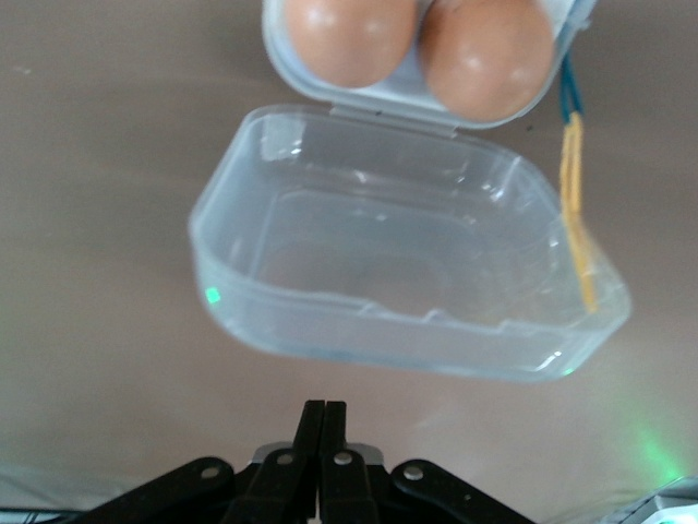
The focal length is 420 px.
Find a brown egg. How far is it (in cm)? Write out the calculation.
Position in the image: (352, 43)
Edges: (292, 43), (410, 43)
Size in the image = 410 - 292 = 118 px
Actual size: about 3.7 cm
Distance from the camera = focal length * actual size / size in the image = 420 * 3.7 / 118 = 13.2 cm
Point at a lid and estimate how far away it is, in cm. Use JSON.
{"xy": [404, 95], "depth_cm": 15.8}
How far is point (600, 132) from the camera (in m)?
0.200
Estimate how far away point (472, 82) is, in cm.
13.8
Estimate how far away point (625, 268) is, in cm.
26.1
